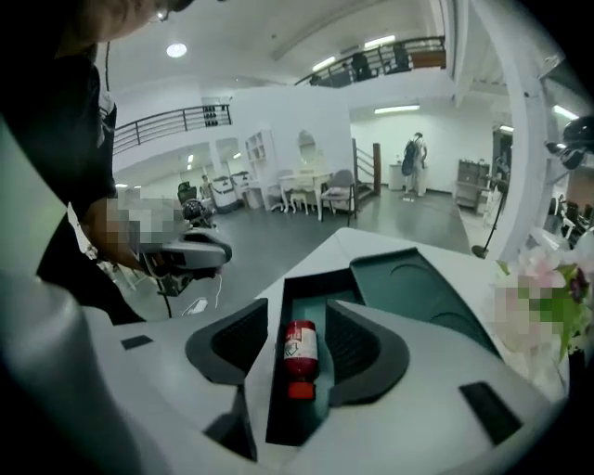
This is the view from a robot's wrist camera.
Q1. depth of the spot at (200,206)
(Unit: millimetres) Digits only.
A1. 1521

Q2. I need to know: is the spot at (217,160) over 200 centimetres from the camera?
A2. Yep

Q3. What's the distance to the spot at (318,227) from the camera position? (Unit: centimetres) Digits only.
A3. 208.1

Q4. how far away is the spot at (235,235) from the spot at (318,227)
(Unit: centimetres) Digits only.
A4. 148.3

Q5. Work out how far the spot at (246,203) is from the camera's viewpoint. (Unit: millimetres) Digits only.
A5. 3985

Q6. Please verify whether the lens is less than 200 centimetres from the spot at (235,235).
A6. Nope

